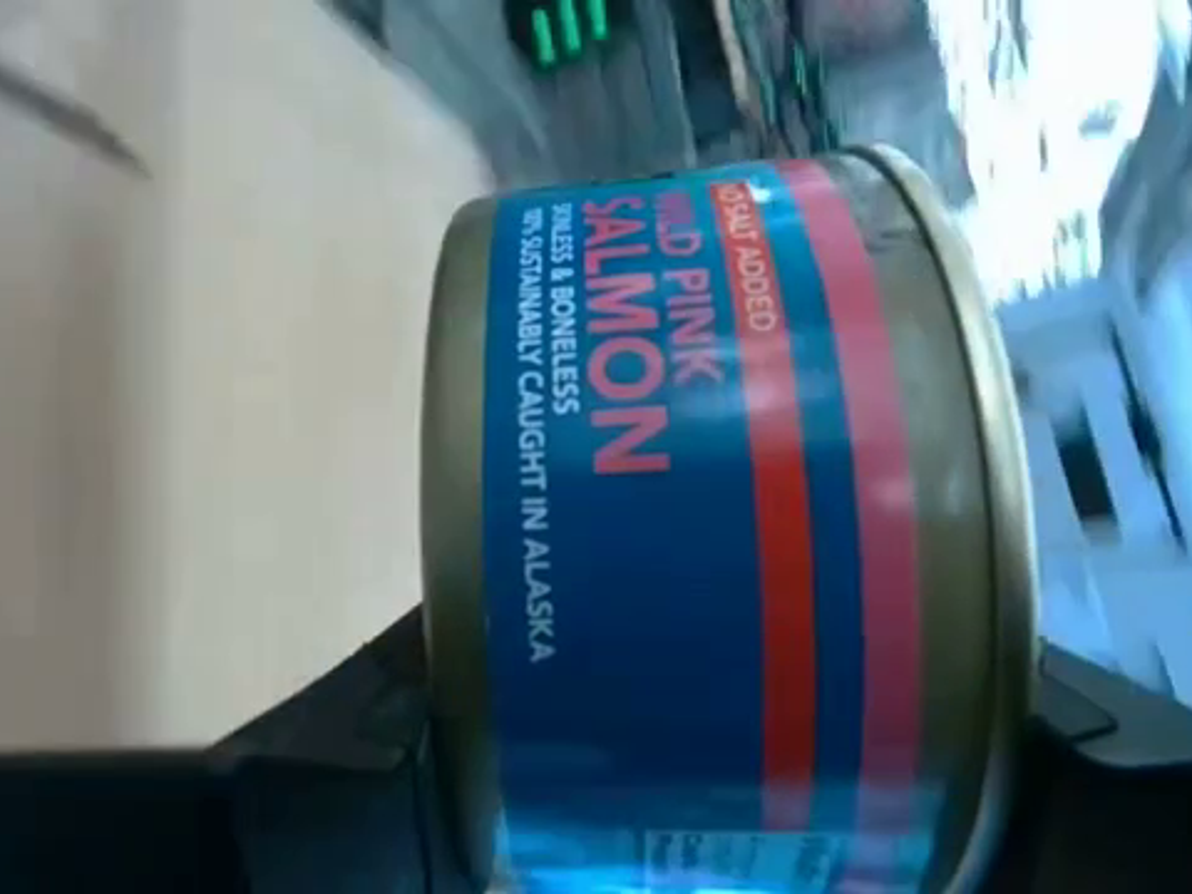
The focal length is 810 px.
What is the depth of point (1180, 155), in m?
3.322
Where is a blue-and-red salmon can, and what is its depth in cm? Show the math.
Pixel: (716, 500)
Edge pixels: (423, 520), (1031, 520)
Apparent span = 1031 - 423 = 608 px
Physical span: about 4.8 cm
Depth = focal length * physical span / apparent span = 810 * 4.8 / 608 = 6.4 cm
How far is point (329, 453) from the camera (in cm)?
49.1
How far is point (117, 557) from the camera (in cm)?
35.2
